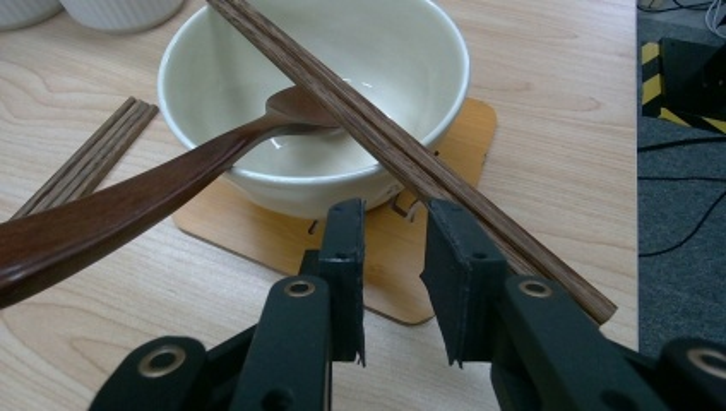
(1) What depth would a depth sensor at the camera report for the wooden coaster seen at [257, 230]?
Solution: 0.182 meters or so.
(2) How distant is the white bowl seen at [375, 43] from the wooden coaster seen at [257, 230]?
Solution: Just about 0.112 meters.
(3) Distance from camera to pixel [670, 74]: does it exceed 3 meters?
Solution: no
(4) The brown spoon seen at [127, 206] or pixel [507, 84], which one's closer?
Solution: I'd say the brown spoon seen at [127, 206].
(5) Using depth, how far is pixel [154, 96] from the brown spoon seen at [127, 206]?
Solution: About 0.179 meters, straight-line.
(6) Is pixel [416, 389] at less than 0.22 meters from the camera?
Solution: yes
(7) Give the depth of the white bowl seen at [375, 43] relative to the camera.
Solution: Close to 0.190 meters.
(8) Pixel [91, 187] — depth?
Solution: Somewhere near 0.198 meters.
